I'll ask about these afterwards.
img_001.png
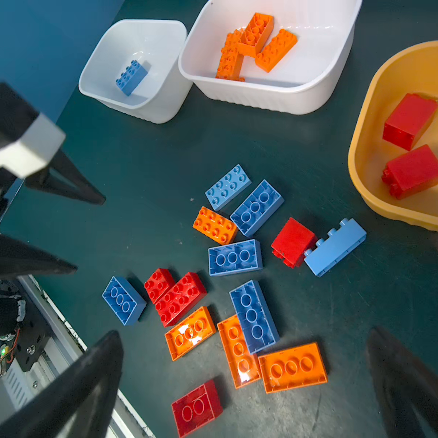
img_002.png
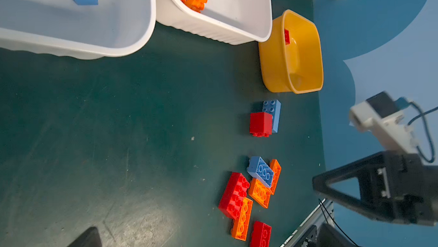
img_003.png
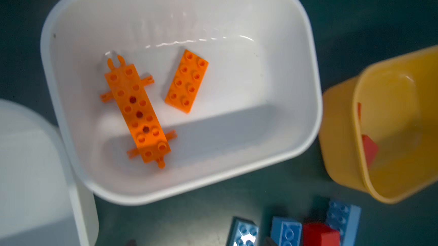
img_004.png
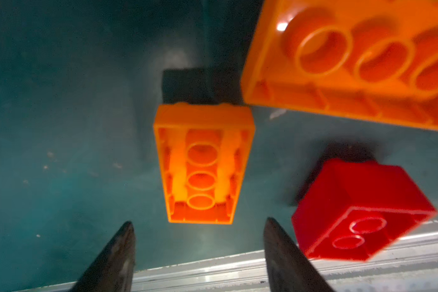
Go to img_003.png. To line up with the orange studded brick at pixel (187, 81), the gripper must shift left.
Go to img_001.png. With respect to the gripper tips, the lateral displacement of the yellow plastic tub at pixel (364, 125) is 127 millimetres to the right.
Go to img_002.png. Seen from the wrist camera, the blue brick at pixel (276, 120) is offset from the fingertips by 137 millimetres to the right.
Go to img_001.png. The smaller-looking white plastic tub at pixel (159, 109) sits 399 millimetres from the gripper's fingertips.
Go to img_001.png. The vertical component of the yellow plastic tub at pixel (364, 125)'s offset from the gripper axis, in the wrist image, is 49 millimetres up.
